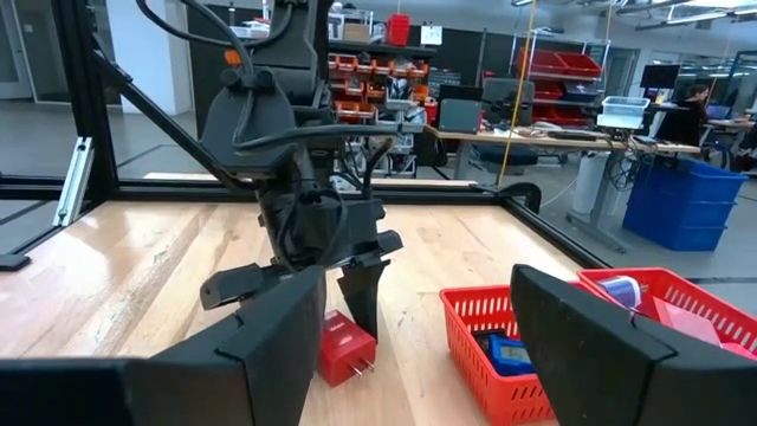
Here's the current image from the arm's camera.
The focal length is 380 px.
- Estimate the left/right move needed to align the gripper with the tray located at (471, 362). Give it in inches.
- Right by 2.4in
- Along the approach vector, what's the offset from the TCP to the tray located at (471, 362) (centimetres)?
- Roughly 14.9cm
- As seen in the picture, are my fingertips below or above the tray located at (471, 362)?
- Above
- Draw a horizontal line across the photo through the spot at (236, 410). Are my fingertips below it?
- No
